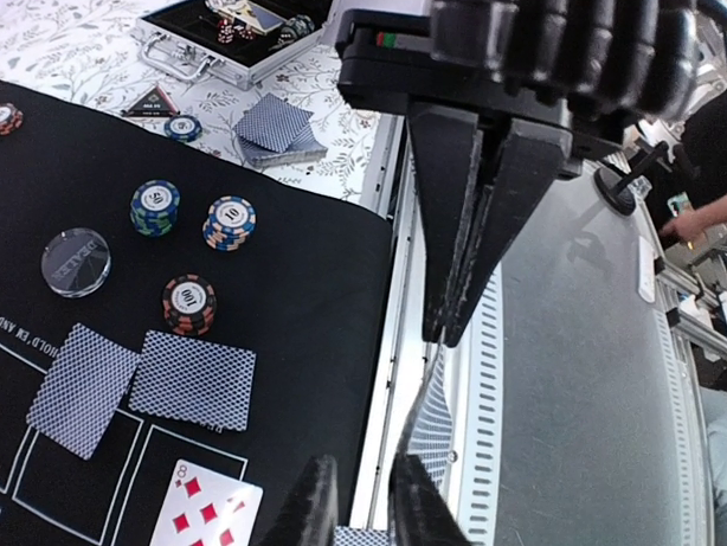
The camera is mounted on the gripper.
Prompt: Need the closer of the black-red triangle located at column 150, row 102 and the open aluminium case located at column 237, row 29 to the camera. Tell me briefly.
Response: Pretty sure it's the black-red triangle.

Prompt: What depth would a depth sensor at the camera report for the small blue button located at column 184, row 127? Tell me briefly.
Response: About 37.6 cm from the camera.

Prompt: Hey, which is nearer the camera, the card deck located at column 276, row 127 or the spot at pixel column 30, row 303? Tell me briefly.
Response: Closer: the spot at pixel column 30, row 303

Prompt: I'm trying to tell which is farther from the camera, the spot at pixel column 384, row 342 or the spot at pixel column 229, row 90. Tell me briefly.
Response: I'd go with the spot at pixel column 229, row 90.

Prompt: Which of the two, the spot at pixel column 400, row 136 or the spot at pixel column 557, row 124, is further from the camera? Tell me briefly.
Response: The more distant is the spot at pixel column 400, row 136.

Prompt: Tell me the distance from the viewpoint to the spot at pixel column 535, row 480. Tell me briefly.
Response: Approximately 31.5 cm.

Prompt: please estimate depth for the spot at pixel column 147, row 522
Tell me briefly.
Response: Looks like 20.2 cm.

